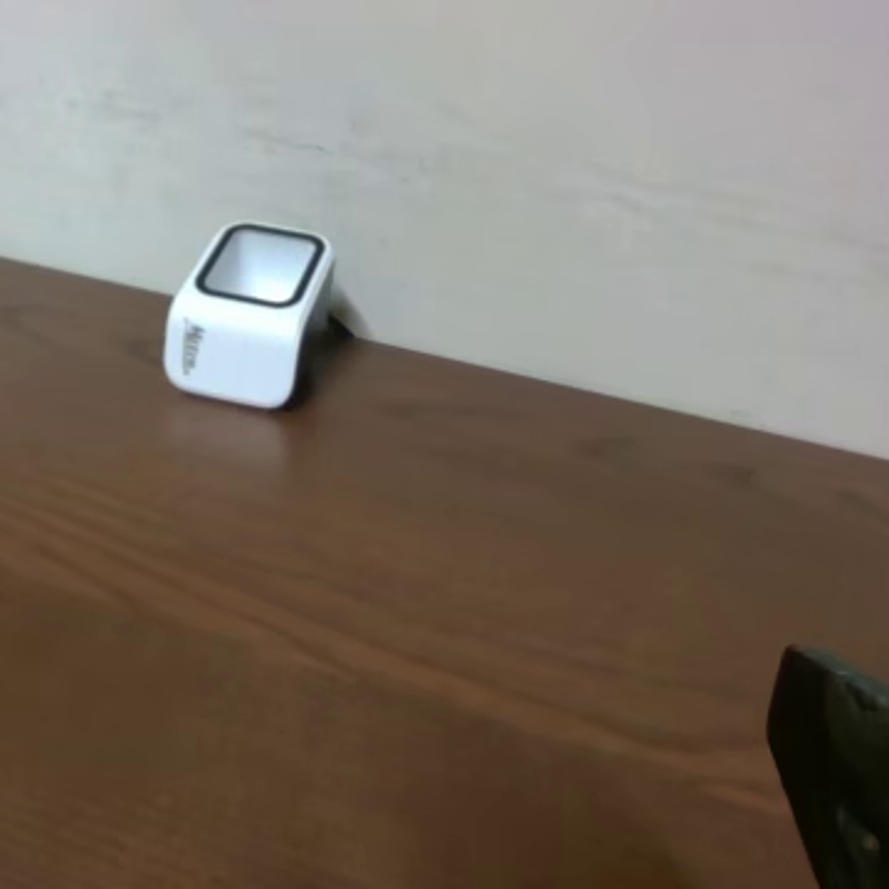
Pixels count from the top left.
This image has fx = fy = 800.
Prompt: Could you work out how far sideways the hand needs to shift to line up with the boxy white scanner (centimetres)?
Response: 6.4 centimetres to the left

Prompt: Please estimate how far the boxy white scanner lies ahead of the gripper tips along its pointing axis. In centimetres, please.
Response: 40.9 centimetres

